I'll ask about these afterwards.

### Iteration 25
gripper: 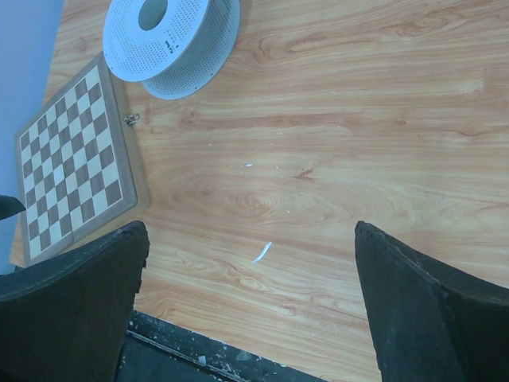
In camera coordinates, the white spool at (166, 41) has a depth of 42.7 cm.
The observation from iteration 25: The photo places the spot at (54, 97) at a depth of 62.5 cm.
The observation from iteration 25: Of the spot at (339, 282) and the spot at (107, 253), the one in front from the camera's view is the spot at (107, 253).

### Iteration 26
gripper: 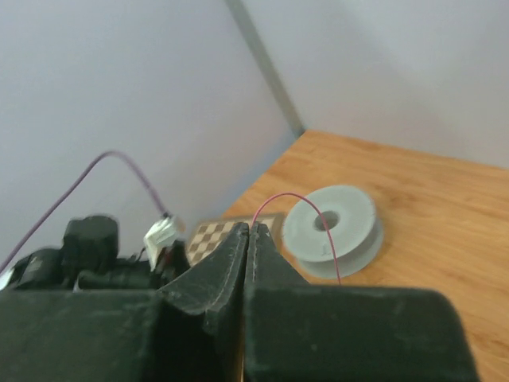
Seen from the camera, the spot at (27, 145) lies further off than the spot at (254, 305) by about 69.7 cm.

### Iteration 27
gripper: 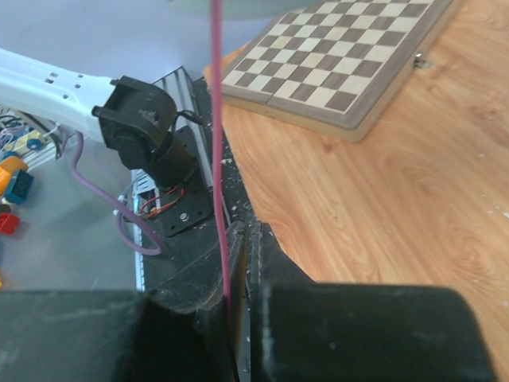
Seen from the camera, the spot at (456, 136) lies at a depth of 35.6 cm.
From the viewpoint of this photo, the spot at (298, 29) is 55.6 cm away.
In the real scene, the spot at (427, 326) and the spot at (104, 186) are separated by 59.7 cm, point to point.
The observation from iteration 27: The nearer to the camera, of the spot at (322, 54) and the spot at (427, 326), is the spot at (427, 326).

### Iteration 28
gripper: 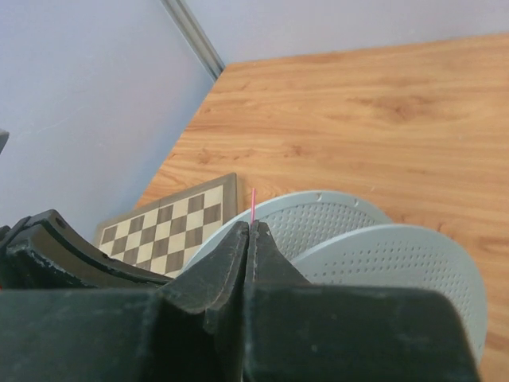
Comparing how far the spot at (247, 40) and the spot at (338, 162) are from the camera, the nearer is the spot at (338, 162).

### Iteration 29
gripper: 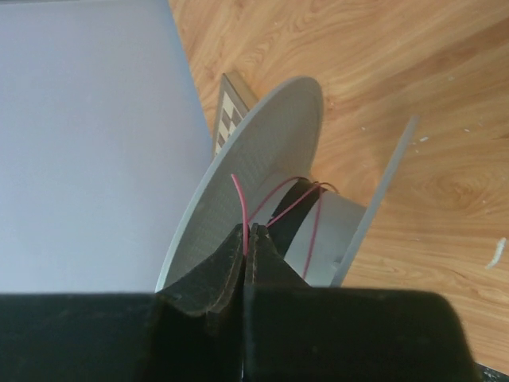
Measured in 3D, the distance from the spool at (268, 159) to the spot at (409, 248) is 22.2 cm.
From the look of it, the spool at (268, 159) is 19.1 cm from the camera.
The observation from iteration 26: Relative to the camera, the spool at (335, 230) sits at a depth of 68.0 cm.
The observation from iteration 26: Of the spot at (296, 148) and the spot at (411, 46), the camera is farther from the spot at (296, 148).
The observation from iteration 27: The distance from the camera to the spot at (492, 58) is 39.3 cm.
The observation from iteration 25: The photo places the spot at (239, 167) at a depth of 42.3 cm.
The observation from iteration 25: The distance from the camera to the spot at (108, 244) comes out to 11.7 cm.
